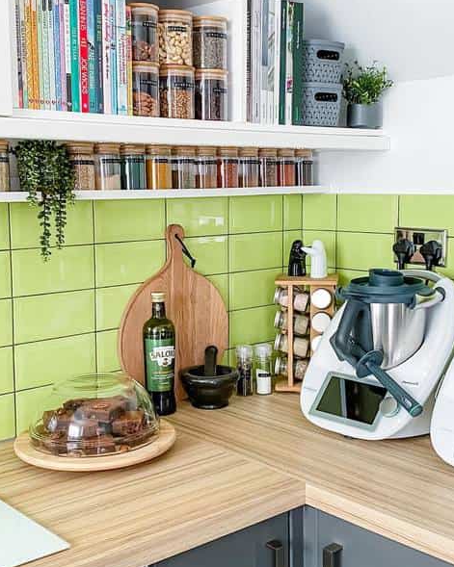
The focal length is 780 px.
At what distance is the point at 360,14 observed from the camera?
2.02 m

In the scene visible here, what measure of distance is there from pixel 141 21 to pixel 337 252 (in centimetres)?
101

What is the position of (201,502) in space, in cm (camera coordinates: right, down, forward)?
(-5, 40, 147)

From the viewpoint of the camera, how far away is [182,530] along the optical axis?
1.37 metres

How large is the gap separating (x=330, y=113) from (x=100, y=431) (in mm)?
993

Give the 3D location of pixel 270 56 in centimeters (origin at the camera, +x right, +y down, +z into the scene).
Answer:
(10, -55, 186)

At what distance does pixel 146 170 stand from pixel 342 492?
84 centimetres

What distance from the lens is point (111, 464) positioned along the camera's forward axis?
5.26 ft

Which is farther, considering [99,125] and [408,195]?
[408,195]

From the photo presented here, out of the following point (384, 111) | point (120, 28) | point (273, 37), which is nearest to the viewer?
point (120, 28)

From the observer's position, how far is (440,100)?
207 centimetres

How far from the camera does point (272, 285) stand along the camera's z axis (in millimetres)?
2375

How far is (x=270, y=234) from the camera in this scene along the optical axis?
2359mm

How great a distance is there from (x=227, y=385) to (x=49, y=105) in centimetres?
91

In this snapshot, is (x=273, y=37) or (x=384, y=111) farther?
(x=384, y=111)

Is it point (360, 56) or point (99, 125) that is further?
point (360, 56)

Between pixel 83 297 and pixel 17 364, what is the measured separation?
223 millimetres

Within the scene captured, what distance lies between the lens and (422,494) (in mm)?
1522

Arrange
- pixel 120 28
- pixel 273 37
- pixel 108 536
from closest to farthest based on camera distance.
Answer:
1. pixel 108 536
2. pixel 120 28
3. pixel 273 37

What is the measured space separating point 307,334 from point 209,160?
58cm

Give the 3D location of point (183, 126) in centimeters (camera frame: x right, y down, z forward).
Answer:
(-9, -34, 166)

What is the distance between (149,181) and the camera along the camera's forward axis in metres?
1.84

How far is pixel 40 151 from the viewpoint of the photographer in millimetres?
1613
